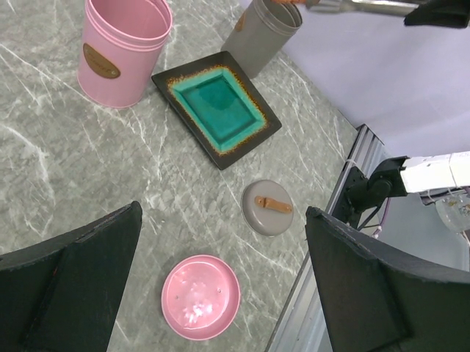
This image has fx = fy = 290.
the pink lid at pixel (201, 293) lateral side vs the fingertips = left
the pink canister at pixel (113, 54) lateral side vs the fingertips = left
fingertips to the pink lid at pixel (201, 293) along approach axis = 5.4 cm
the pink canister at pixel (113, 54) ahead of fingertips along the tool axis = 27.1 cm
